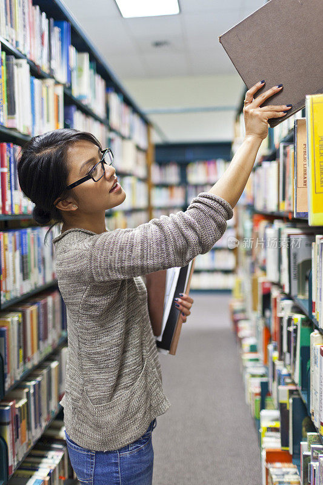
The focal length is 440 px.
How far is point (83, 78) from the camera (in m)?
2.45
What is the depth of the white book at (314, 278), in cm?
131.7
